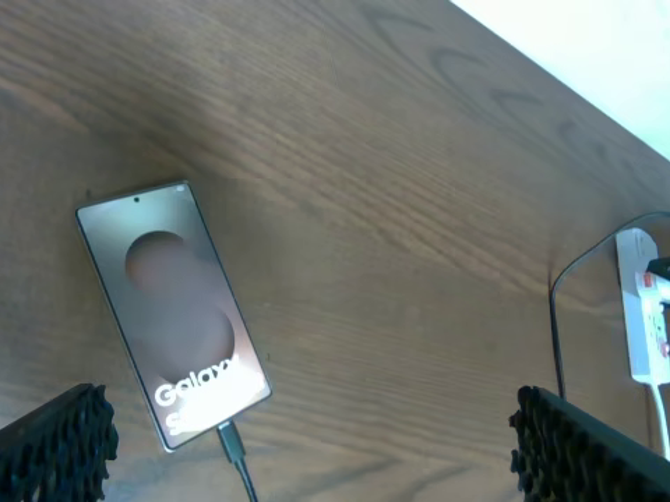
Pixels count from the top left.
The phone, compared to the white adapter block at (642, 299), appears on the left side in the image.
toward the white adapter block at (642, 299), the camera-relative depth direction for the phone: farther
